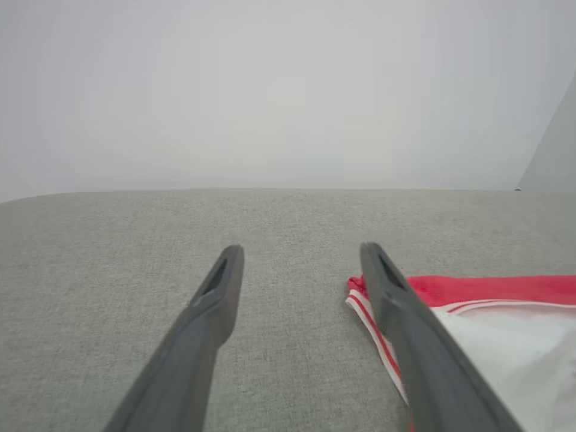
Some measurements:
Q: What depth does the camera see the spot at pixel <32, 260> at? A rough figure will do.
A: 11 inches
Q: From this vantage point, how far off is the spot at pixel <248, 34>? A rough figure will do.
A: 18 inches
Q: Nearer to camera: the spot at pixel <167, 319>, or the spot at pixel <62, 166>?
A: the spot at pixel <167, 319>
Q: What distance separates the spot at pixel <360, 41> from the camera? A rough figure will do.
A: 19 inches
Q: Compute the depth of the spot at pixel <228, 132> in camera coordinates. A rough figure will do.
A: 21 inches
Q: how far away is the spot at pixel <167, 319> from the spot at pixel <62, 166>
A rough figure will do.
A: 18 inches
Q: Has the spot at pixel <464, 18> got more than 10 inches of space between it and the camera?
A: yep
